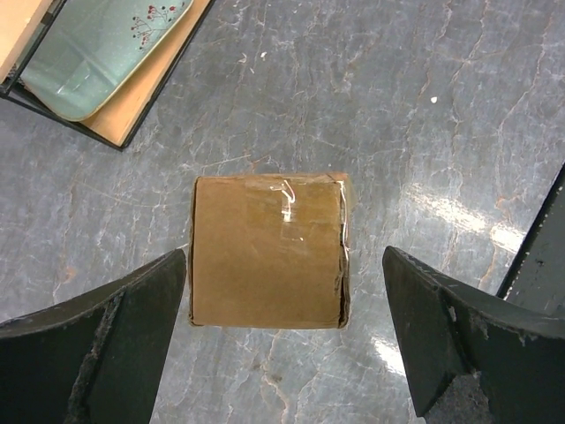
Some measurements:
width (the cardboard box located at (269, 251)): 7.2 cm.
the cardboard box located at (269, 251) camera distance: 15.6 cm.
